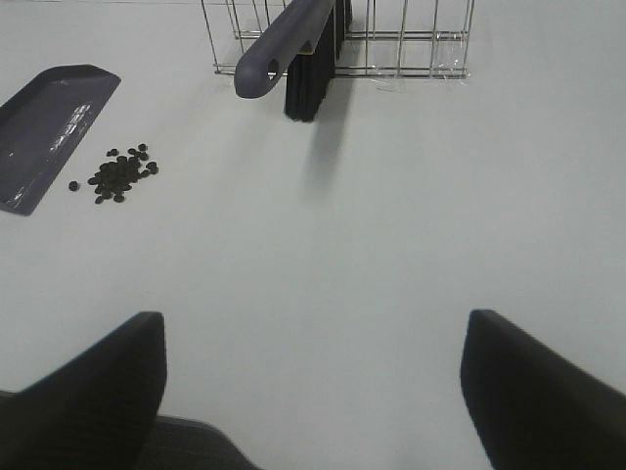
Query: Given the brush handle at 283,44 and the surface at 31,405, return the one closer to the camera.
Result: the surface at 31,405
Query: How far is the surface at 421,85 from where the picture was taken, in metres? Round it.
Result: 0.55 meters
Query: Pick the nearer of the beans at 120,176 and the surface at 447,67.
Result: the beans at 120,176
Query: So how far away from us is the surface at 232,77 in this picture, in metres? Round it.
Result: 0.58 meters
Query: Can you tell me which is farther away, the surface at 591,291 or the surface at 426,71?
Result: the surface at 426,71
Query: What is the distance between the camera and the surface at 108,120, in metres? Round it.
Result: 0.55 meters
